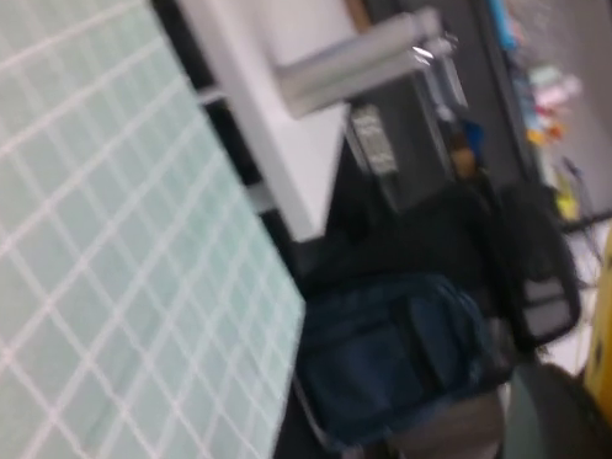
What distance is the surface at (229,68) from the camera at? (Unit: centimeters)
The surface at (229,68) sits about 94.7 cm away.
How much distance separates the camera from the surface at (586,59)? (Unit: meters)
It's about 2.463 m away.
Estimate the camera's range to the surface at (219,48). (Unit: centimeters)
I'd estimate 93.9 cm.
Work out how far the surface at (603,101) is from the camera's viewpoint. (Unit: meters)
It's 2.484 m away.
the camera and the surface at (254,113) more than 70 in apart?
No
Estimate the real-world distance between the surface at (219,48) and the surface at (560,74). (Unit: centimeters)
183.3 cm
